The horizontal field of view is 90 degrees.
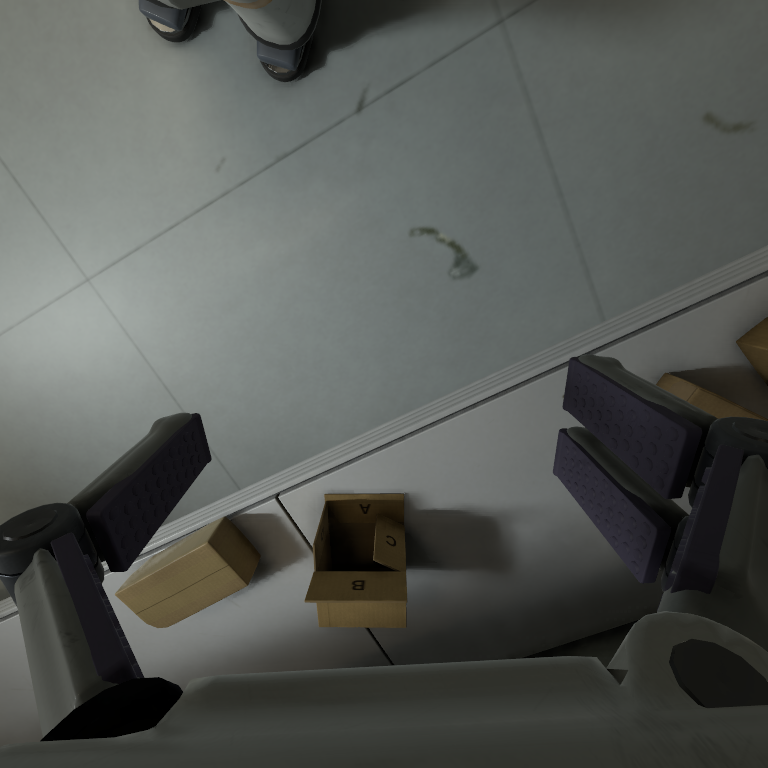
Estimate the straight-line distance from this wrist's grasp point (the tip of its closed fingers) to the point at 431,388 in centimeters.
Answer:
61.3

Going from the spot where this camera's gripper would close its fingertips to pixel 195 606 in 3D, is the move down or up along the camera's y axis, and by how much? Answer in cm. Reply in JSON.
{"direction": "down", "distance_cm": 30.5}

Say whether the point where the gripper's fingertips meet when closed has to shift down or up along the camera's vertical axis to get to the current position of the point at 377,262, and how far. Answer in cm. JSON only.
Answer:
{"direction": "up", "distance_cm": 22.8}

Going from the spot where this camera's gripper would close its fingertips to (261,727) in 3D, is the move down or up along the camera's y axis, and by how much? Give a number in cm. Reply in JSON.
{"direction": "down", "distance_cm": 1.6}

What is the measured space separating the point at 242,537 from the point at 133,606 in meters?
0.177

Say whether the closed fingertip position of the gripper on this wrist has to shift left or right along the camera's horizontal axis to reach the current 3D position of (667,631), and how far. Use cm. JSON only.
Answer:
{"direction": "right", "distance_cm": 2.9}

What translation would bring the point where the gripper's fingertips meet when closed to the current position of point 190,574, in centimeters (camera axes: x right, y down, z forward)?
(-26.9, 25.0, 39.6)

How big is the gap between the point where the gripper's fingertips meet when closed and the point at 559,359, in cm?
42.3

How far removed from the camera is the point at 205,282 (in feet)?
2.244

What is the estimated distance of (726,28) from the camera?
0.551m

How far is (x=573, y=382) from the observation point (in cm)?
12.0

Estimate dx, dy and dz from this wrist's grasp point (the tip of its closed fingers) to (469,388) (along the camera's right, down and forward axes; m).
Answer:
(0.122, -0.008, 0.409)

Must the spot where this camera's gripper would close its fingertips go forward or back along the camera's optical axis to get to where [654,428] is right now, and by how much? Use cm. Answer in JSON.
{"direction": "back", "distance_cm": 4.4}

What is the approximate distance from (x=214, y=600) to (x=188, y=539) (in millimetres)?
94

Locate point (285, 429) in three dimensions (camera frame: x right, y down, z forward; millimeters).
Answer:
(-201, 93, 772)

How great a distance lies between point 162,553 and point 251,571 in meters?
0.147

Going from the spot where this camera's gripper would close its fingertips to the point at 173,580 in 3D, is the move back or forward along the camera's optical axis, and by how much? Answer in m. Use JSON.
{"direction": "forward", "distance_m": 0.400}

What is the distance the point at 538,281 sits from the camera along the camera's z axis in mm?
669

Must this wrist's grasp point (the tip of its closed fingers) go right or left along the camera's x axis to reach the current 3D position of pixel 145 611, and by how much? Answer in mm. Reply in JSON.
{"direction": "left", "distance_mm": 346}

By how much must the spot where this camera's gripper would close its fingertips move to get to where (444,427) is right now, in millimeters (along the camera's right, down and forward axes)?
(82, 44, 381)
